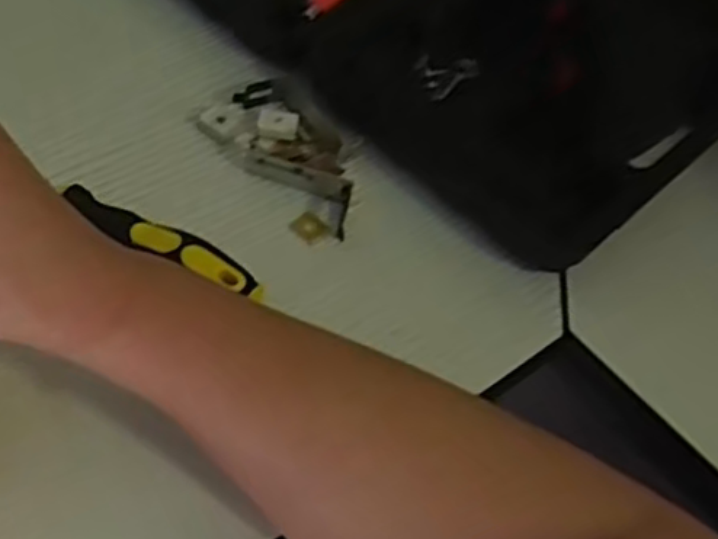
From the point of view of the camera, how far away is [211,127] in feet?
1.410

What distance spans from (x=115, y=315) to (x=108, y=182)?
0.517 feet

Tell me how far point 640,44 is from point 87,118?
0.857 feet

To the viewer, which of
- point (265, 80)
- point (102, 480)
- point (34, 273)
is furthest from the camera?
point (265, 80)

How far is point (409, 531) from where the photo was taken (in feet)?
0.985

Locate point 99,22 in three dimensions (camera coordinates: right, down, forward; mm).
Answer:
(-140, -135, 457)

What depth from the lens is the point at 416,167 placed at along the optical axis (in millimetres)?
456

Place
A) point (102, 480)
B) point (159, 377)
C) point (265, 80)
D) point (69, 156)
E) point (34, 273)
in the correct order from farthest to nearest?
1. point (265, 80)
2. point (69, 156)
3. point (102, 480)
4. point (159, 377)
5. point (34, 273)

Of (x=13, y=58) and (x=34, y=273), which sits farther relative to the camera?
(x=13, y=58)

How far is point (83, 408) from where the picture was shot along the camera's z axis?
0.337m

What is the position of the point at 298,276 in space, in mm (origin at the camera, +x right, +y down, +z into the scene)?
(-29, 4, 401)

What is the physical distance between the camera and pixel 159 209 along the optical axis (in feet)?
1.308

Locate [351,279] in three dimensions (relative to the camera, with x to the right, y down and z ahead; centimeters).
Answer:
(-0.5, 0.5, 40.5)

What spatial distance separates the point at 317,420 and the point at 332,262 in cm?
12.6

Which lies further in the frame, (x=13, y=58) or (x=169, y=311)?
(x=13, y=58)

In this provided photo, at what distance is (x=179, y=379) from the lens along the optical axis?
276 mm

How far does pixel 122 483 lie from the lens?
328mm

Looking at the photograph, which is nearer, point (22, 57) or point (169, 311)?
point (169, 311)

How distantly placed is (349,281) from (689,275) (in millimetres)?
194

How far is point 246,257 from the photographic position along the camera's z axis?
398 mm

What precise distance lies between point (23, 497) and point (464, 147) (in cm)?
27.6

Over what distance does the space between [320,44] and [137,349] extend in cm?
24.8

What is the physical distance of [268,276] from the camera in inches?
15.54
